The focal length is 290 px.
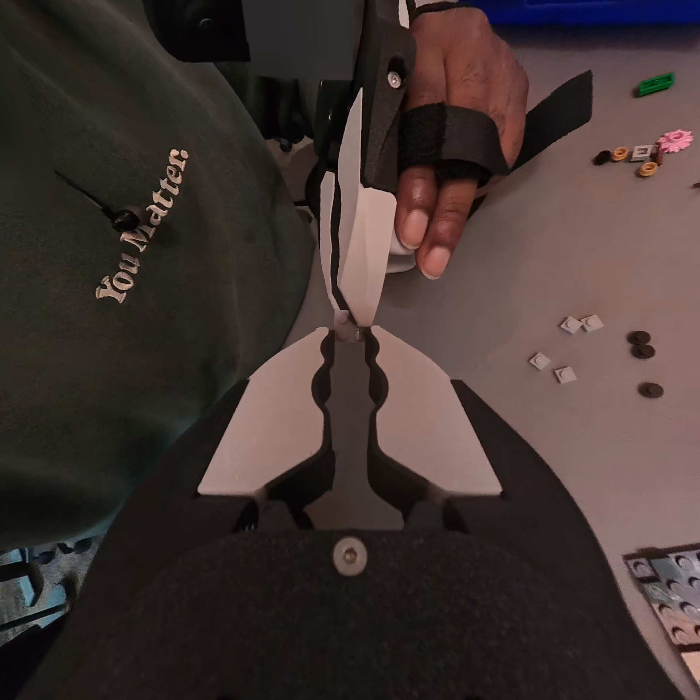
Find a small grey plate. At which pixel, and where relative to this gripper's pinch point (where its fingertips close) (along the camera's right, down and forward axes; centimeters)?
(346, 335), offset (-0.2, 0.1, -0.1)

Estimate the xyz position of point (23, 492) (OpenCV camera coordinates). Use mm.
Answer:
(-203, 89, 183)

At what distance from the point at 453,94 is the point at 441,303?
12.7 cm

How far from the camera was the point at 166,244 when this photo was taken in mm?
217

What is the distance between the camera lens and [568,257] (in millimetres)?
191

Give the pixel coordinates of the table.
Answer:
(492, 397)

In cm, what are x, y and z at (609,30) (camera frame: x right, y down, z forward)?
(19.4, -23.8, 21.9)

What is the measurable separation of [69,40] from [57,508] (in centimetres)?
30.2

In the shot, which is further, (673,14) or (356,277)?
(673,14)

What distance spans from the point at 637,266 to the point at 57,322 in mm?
353

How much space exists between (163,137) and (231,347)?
162mm

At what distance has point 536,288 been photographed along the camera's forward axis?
0.642 ft

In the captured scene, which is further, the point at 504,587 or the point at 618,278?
the point at 618,278

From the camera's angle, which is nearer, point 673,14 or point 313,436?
point 313,436

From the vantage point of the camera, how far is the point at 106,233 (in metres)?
0.195

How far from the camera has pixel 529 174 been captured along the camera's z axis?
0.219 meters

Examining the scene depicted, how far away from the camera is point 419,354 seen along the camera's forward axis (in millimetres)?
108

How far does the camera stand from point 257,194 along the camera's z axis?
0.262 meters

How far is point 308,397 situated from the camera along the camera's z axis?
8.8cm
